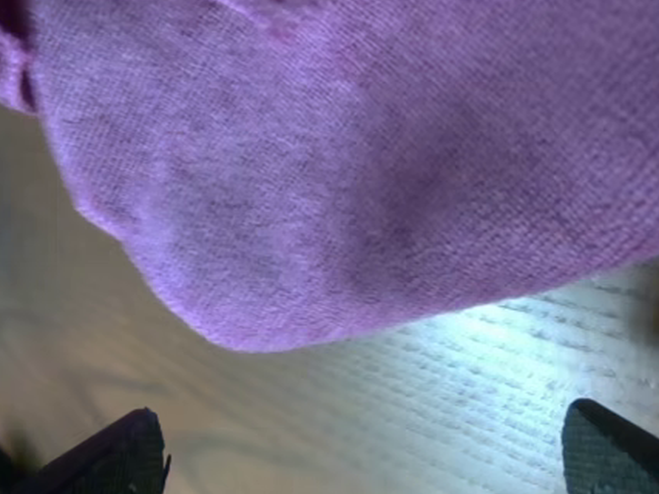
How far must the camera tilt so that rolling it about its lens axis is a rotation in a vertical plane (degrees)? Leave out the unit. 47
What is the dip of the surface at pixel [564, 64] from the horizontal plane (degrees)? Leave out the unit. 10
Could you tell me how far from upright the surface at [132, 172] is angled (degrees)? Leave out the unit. 71
